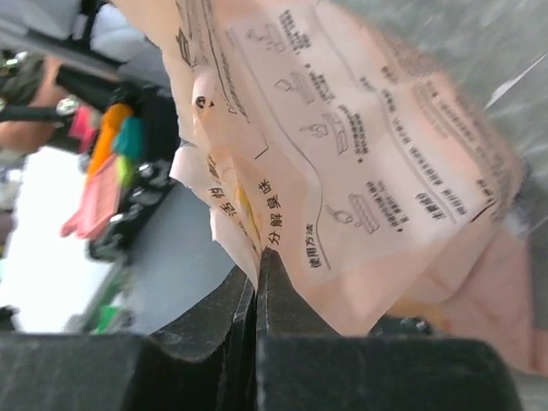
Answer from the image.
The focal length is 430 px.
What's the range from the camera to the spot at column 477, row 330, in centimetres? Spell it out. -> twenty-two centimetres
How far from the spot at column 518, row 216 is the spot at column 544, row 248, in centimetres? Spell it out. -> two centimetres
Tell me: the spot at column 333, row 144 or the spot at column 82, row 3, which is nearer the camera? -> the spot at column 333, row 144
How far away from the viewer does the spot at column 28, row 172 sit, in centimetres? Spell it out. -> two hundred fifty-two centimetres
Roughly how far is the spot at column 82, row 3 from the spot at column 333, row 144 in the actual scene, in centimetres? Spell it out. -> fifty-five centimetres
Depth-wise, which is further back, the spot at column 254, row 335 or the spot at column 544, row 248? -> the spot at column 544, row 248
